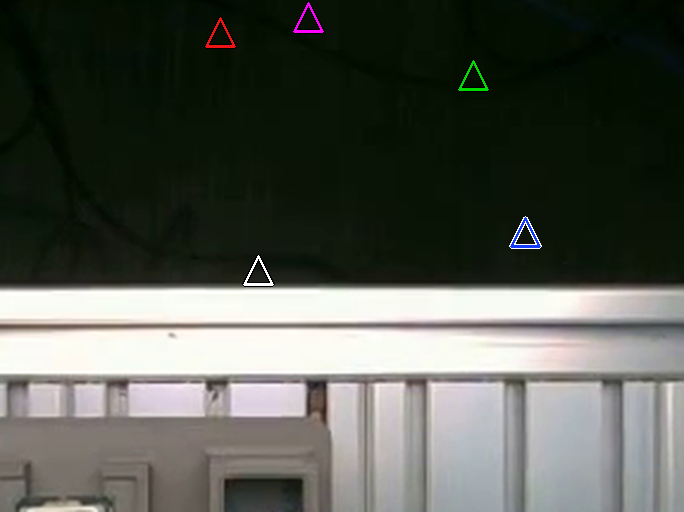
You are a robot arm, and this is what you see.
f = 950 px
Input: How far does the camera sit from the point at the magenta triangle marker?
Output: 1.26 m
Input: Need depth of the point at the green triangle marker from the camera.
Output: 1.28 m
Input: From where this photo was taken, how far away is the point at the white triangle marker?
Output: 1.22 m
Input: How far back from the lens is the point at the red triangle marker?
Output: 1.25 m
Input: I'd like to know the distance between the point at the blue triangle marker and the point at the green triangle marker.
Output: 0.22 m
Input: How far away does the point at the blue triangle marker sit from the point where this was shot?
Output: 1.27 m
